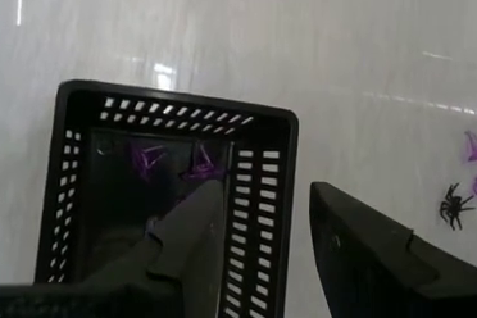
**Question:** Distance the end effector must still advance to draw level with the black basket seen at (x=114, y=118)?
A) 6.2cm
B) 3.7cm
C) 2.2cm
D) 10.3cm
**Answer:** D

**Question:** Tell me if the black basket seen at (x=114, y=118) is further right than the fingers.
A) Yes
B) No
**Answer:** B

